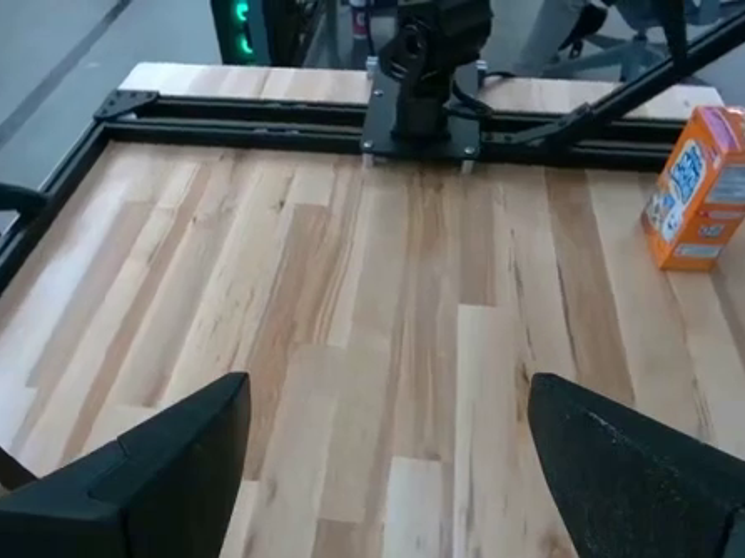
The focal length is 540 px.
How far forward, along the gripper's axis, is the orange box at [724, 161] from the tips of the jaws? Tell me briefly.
About 31.4 centimetres along the axis.

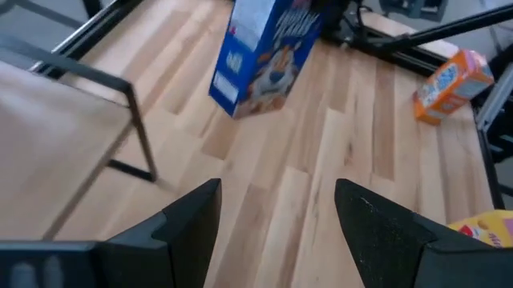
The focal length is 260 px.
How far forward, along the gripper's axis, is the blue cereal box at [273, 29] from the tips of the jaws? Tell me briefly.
About 11.5 centimetres along the axis.

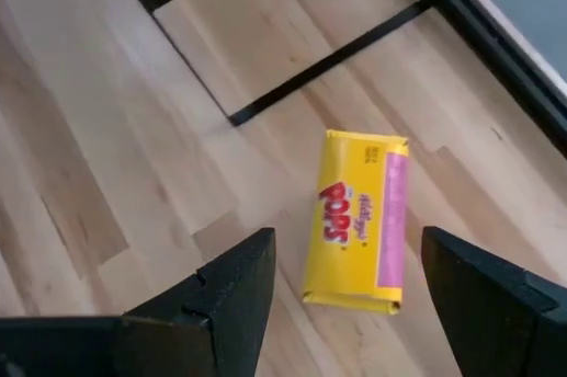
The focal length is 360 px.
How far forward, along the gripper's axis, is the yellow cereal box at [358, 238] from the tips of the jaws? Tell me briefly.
About 2.9 centimetres along the axis.

